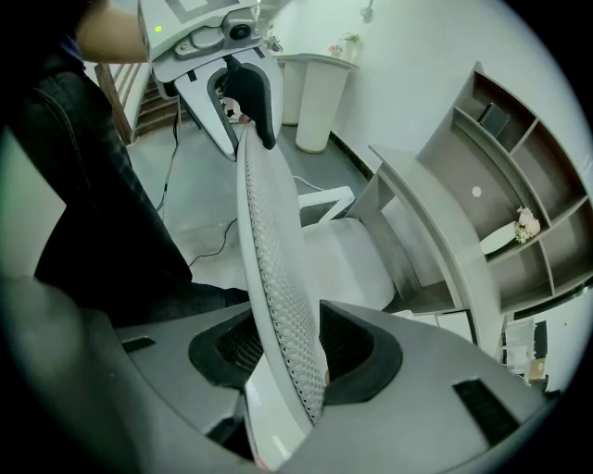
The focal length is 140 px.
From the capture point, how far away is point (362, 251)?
1.928ft

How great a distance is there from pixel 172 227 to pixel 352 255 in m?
0.956

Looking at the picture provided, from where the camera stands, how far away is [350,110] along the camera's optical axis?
3.056 feet

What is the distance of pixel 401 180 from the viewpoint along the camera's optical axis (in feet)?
1.297

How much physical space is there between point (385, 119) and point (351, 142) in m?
0.395

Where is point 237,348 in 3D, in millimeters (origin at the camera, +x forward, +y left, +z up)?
(65, 34, -66)

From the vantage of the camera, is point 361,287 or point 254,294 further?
point 361,287

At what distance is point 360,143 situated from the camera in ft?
3.241

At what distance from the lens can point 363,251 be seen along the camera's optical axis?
589mm

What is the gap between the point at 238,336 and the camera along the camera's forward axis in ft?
0.215

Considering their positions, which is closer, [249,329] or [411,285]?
[249,329]

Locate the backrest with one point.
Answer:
(270,249)

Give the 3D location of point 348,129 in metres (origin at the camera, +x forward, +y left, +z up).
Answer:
(1.040, -0.470, 0.956)

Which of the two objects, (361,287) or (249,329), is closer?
(249,329)

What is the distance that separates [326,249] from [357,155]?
3.211 feet

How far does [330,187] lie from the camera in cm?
93.2

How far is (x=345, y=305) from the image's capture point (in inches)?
3.63

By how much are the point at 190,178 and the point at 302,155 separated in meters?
0.890
